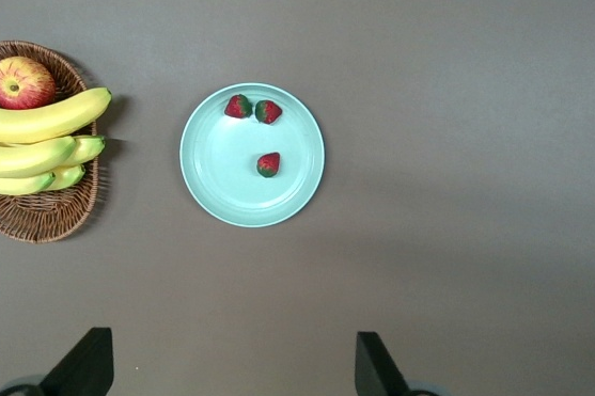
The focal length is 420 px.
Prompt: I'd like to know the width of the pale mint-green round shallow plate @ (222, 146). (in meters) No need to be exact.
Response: Approximately 0.20 m.

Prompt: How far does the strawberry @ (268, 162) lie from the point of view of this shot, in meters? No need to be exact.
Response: Approximately 0.56 m.

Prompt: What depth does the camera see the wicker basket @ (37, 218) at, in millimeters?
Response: Approximately 616 mm.

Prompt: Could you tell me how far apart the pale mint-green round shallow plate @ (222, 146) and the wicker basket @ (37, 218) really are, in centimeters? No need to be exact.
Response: Approximately 30 cm.

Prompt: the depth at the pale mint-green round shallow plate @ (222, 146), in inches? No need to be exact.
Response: Approximately 23 in.

